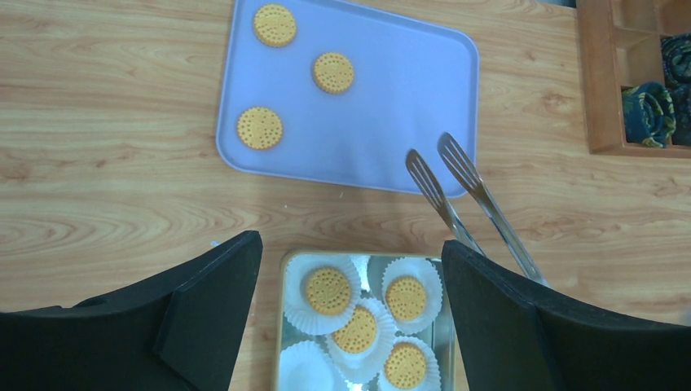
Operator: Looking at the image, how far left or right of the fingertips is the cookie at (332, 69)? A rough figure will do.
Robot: Left 1 in
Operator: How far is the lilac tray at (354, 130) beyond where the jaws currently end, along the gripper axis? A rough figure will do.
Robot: Roughly 10 in
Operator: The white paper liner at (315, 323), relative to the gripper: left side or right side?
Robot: Left
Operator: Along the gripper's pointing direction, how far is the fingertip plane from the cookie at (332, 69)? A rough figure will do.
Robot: Roughly 12 in
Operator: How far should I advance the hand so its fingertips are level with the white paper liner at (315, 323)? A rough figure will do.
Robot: Roughly 2 in
